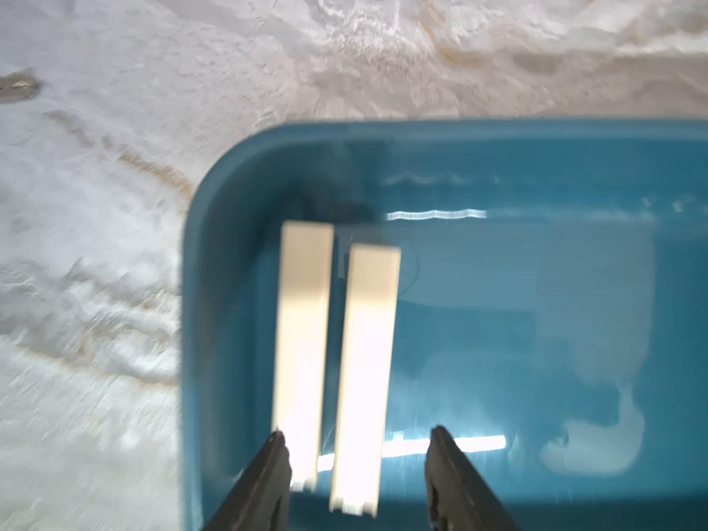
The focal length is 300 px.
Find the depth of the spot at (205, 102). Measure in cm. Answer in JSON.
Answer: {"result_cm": 19.0}
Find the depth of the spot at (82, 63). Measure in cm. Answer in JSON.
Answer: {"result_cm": 19.0}
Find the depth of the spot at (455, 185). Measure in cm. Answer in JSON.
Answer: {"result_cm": 16.8}
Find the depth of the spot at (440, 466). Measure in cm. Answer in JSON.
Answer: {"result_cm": 8.3}
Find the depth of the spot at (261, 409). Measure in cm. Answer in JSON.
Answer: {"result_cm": 17.4}
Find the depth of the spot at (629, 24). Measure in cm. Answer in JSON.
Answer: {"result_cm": 18.1}
